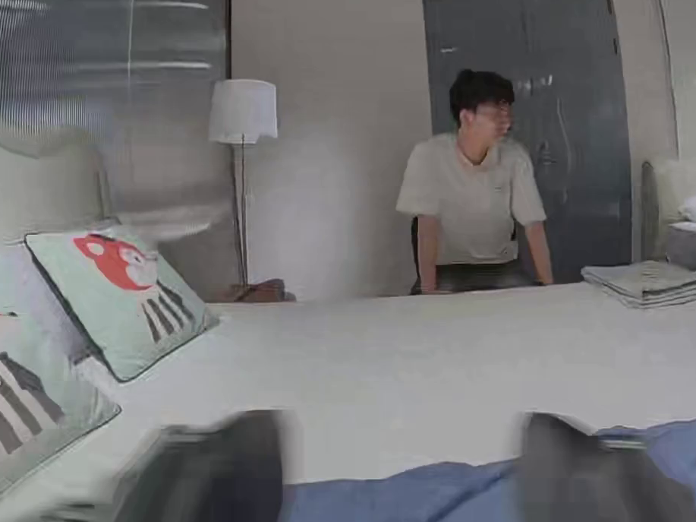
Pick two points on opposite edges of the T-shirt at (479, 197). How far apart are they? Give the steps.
Actual size ≈ 49.5 cm
Opposite edges: (397, 199), (539, 197)
Size in the image = sqrt((539 - 397)^2 + (199 - 197)^2) = 142 px
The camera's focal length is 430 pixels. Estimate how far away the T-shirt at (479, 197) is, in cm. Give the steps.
Depth = focal length * actual size / size in the image = 430 * 49.5 / 142 = 149.9 cm
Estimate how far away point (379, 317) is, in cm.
112.1
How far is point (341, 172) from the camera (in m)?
2.77
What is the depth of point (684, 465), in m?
0.39
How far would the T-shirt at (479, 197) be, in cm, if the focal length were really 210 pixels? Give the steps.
Depth = focal length * actual size / size in the image = 210 * 49.5 / 142 = 73.2 cm
